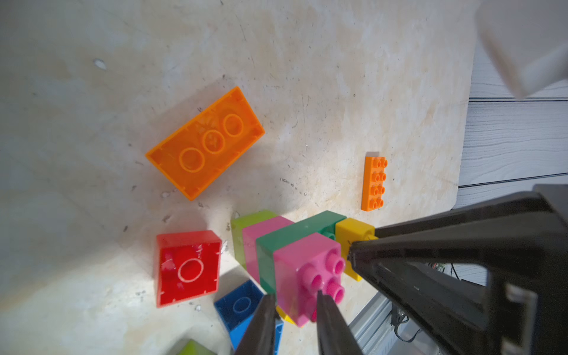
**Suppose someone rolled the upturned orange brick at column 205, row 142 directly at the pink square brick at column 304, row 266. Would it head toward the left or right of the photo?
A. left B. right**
B.

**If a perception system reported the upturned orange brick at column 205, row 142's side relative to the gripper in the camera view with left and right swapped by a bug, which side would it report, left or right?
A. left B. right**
B.

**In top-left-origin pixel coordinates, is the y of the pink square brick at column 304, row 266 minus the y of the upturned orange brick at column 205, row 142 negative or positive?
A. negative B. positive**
B.

